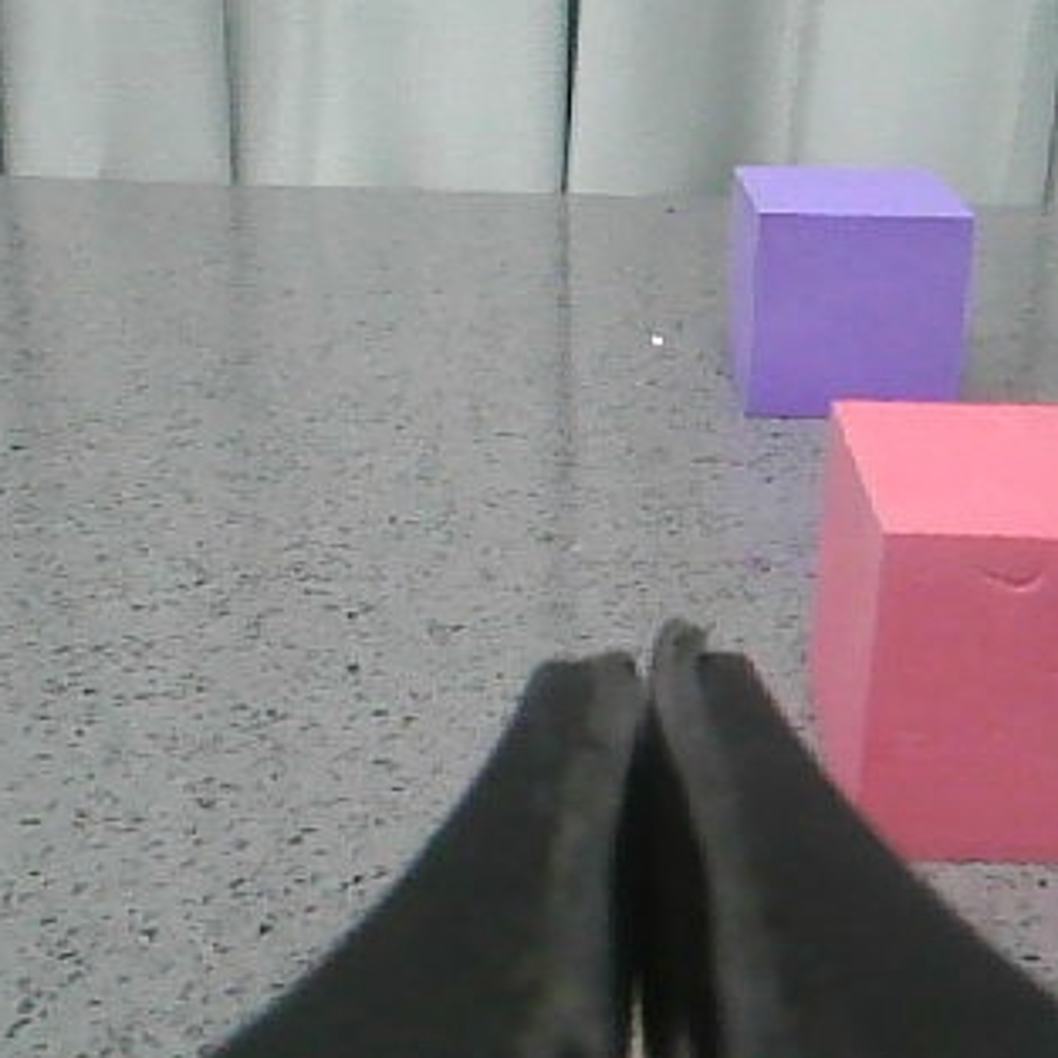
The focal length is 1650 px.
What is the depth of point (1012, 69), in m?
0.708
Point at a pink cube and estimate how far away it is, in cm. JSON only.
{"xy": [1036, 572], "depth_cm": 25.8}
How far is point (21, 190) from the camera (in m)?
0.694
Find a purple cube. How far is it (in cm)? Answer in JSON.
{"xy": [850, 255], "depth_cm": 45.5}
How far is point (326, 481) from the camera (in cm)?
41.5
